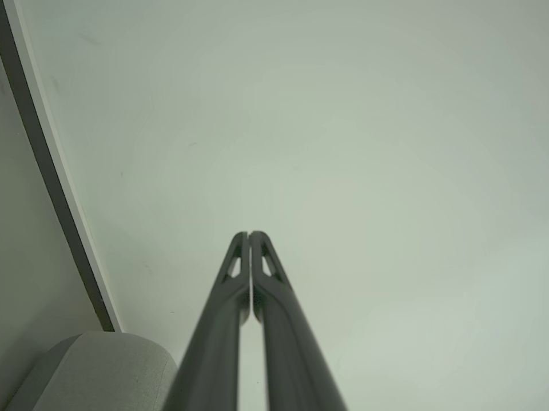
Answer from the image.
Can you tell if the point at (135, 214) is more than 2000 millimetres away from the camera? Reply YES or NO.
NO
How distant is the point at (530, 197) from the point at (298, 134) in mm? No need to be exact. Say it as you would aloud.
Five hundred ninety-five millimetres
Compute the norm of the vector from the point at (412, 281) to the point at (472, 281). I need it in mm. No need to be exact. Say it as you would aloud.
One hundred seventy-six millimetres
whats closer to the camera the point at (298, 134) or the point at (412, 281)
The point at (298, 134)
